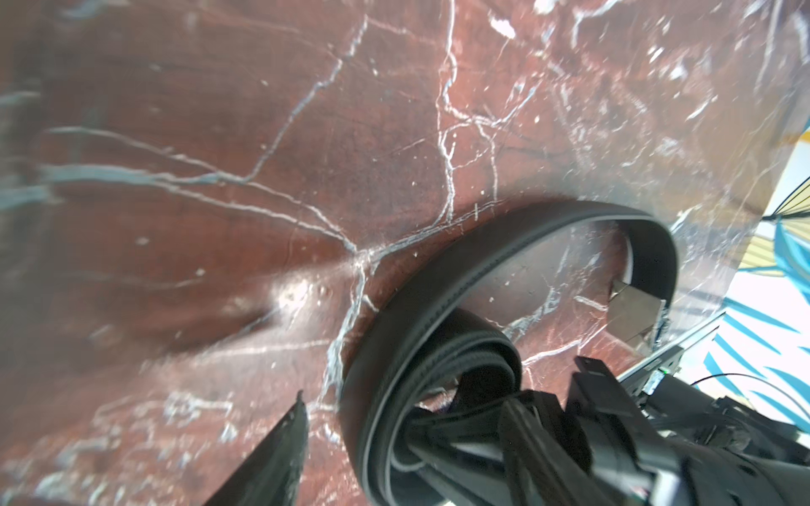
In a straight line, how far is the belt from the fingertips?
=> 3.0 centimetres.
